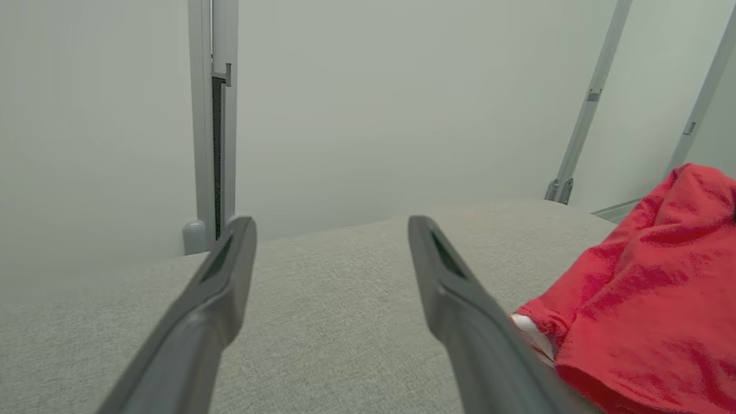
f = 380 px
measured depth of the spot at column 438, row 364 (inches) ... 10.0
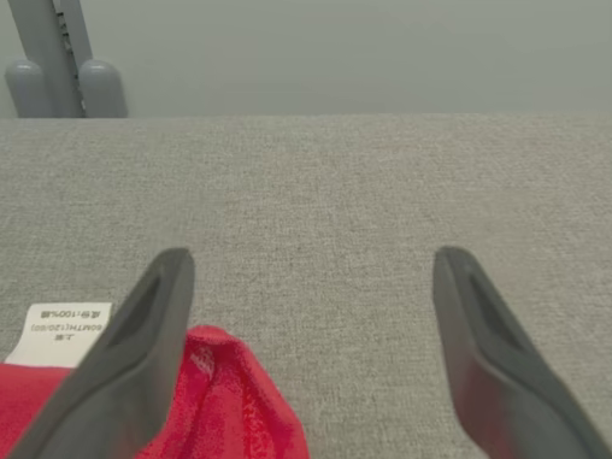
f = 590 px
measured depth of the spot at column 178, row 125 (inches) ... 11.8
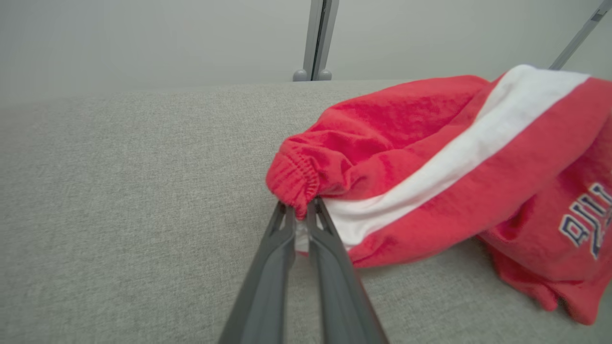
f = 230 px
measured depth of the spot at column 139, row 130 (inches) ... 8.4
